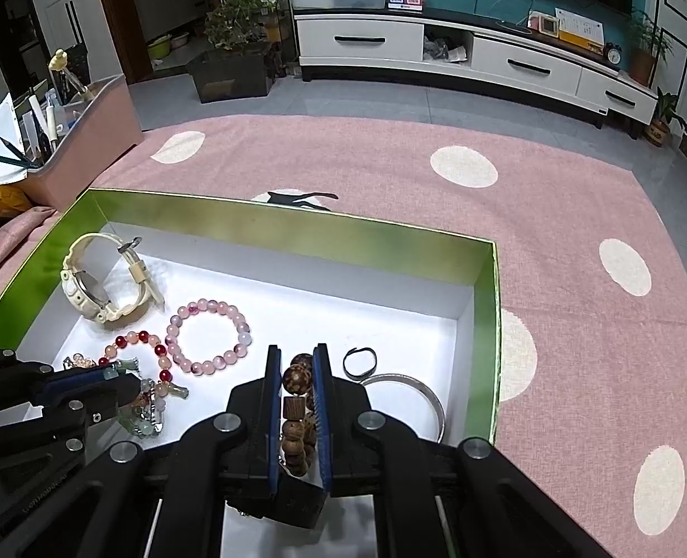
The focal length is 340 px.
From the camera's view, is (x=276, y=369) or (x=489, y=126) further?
(x=489, y=126)

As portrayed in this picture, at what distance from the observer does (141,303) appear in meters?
0.219

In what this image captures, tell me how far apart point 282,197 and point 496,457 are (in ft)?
0.884

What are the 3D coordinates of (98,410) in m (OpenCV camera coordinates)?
(-0.112, 0.064, 0.122)

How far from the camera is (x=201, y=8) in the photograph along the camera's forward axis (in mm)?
2472

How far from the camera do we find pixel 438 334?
8.15 inches

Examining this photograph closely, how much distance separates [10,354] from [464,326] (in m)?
0.254

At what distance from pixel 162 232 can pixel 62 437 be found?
15.9 cm

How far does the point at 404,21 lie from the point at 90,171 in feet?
4.844

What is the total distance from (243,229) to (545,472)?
23.2cm

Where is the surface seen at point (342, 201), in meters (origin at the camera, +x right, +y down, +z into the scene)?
(0.000, -0.066, 0.289)

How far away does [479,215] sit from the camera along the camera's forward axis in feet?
0.908

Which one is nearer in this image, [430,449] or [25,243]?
[430,449]

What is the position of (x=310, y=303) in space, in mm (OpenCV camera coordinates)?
(-22, 16, 222)

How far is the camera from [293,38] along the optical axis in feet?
4.820

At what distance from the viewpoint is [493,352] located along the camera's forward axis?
0.414 feet

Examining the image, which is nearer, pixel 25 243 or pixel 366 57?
pixel 25 243

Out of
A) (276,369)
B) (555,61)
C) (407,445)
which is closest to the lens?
(407,445)

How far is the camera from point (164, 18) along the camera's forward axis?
205.1 centimetres

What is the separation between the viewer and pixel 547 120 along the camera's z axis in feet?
4.429

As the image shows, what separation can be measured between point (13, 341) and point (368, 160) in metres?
0.342

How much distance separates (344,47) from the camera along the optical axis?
135.3cm

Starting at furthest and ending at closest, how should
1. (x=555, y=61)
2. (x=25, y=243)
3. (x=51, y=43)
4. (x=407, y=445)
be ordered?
(x=51, y=43) > (x=555, y=61) > (x=25, y=243) > (x=407, y=445)
